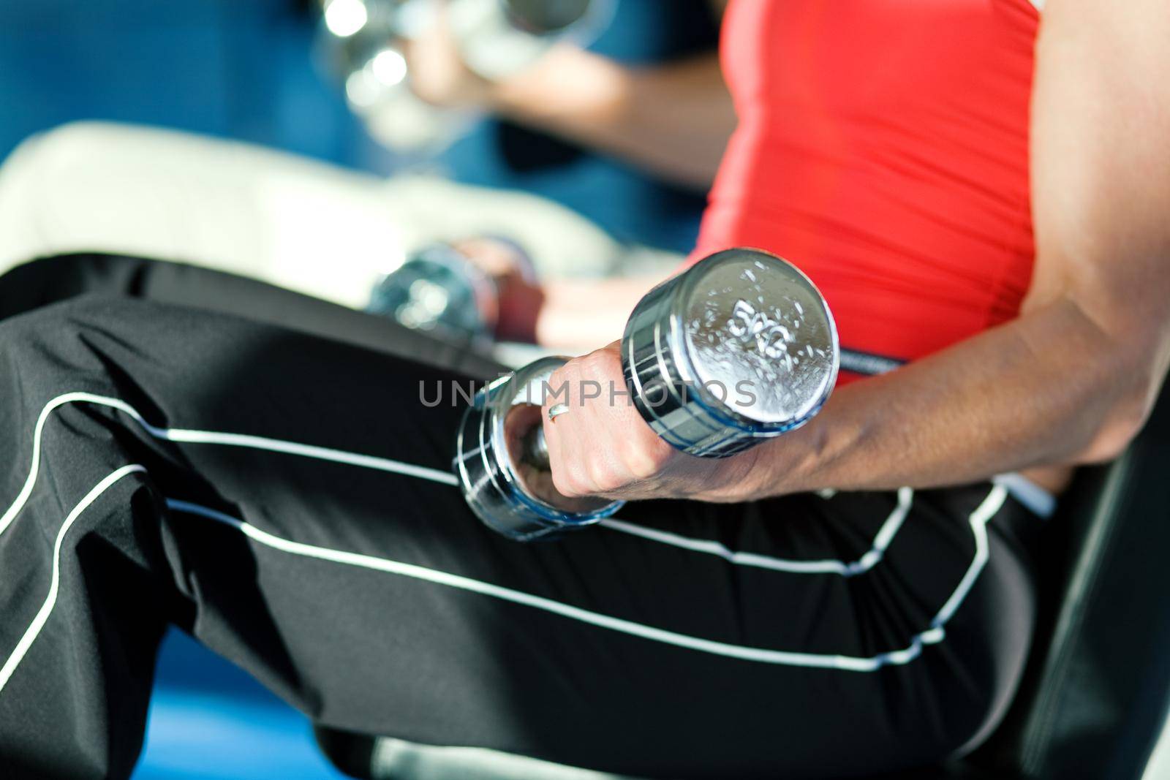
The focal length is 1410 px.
Is the breadth of the chrome dumbbell at (x=676, y=379) smaller than 3.3 centimeters? Reply YES or NO. -> NO
Give the depth of the chrome dumbbell at (x=676, y=379) relative to the camera. -> 58.9 centimeters
